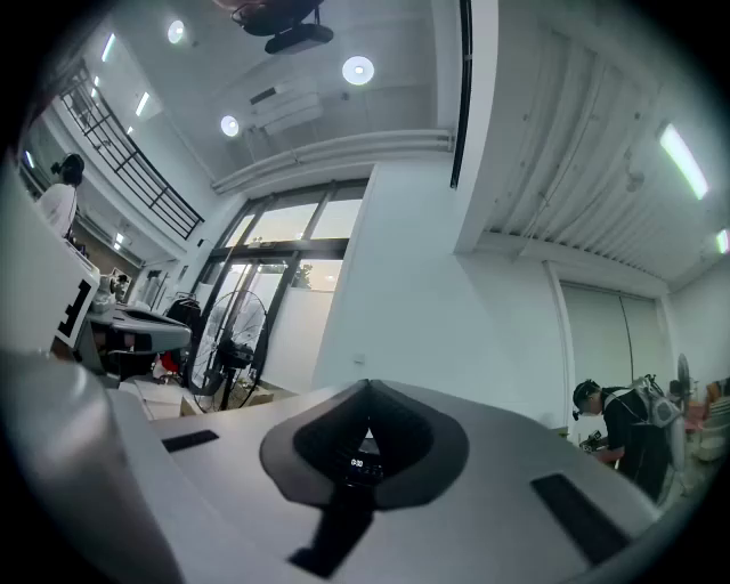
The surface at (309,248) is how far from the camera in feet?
8.6 ft
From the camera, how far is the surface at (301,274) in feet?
8.3 ft
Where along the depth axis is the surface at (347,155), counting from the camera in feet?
10.5 ft
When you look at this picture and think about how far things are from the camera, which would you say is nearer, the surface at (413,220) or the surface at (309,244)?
The surface at (413,220)
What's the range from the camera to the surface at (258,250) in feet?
9.5 ft
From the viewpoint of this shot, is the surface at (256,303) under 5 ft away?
No
